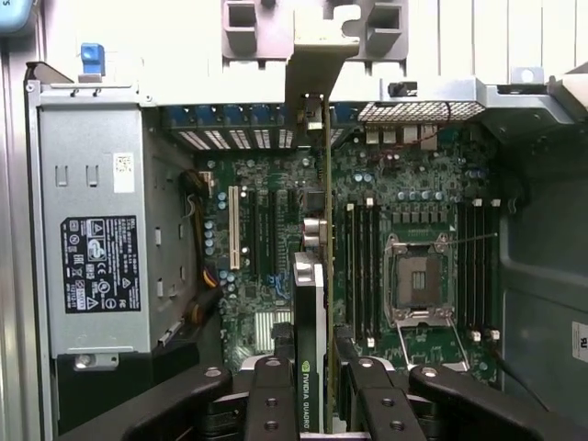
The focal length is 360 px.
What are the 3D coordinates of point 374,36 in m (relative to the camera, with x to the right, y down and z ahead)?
(0.084, -0.195, 0.370)

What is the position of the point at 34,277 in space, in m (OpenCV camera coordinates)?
(-0.170, 0.035, 0.235)

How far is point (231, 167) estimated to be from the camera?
38.5 cm

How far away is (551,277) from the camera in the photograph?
325mm

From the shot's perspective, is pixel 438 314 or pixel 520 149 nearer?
pixel 520 149

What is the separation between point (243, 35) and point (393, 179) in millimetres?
216

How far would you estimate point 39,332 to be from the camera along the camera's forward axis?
0.237 m

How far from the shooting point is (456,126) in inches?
14.64

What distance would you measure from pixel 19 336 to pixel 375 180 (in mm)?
424

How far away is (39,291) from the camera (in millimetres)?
235

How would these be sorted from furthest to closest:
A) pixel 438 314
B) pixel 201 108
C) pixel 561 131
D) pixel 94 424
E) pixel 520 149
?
pixel 438 314, pixel 520 149, pixel 561 131, pixel 201 108, pixel 94 424

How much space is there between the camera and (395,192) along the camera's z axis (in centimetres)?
39.1

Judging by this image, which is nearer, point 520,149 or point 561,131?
point 561,131

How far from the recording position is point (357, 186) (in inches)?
15.34

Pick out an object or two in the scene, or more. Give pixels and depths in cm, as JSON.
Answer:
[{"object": "square chip socket", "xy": [418, 279], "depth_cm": 39.3}]

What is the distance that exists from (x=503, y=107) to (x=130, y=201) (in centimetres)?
26.9

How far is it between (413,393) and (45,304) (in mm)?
240

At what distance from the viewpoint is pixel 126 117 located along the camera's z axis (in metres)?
0.236
